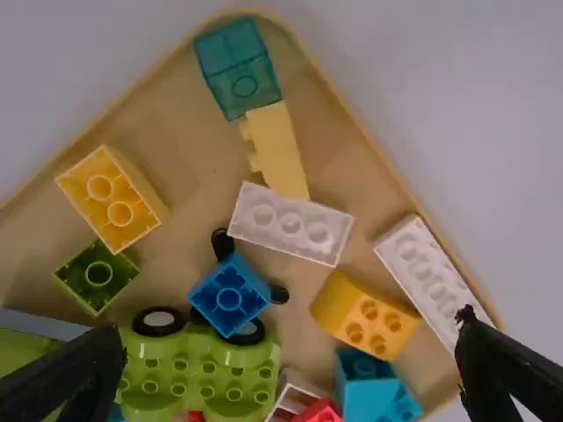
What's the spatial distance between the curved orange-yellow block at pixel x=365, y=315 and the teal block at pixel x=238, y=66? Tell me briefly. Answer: Straight line: 5.9 in.
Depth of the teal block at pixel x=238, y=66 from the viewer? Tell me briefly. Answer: The depth is 6.4 in.
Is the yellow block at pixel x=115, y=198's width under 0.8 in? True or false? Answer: False.
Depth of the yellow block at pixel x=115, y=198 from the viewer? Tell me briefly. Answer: It's about 7.0 in away.
